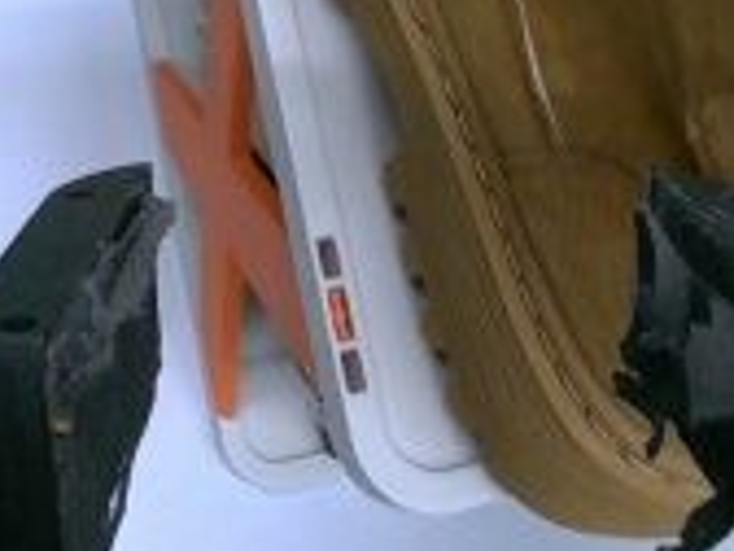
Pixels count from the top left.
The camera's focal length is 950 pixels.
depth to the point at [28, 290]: 7.6 cm.
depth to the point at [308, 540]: 38.1 cm.
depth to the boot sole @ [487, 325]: 20.1 cm.
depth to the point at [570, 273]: 18.6 cm.
